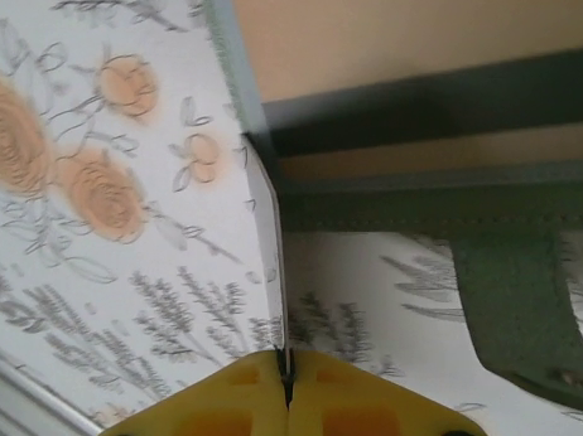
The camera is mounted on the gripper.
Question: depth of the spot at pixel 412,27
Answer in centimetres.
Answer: roughly 8.7 cm

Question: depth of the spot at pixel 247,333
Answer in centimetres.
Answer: roughly 14.9 cm

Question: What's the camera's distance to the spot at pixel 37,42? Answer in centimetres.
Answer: roughly 13.1 cm

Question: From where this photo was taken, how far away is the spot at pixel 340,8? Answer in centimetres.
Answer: roughly 9.0 cm

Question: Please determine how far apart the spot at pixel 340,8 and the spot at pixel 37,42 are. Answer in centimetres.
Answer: roughly 9.0 cm

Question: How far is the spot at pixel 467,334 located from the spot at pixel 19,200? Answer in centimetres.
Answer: roughly 14.5 cm

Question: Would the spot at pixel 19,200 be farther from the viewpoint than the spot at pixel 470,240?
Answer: yes

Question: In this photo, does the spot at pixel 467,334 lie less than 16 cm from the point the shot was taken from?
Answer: yes

